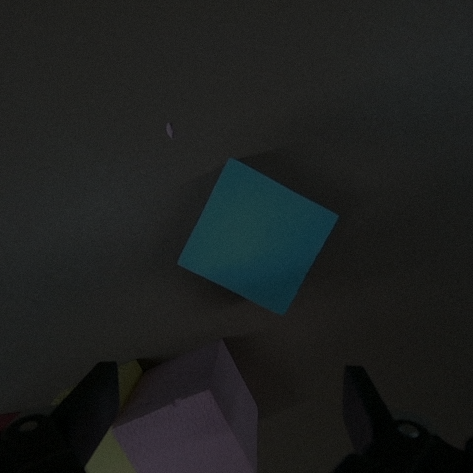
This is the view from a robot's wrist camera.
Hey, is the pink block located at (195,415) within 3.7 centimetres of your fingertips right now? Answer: No
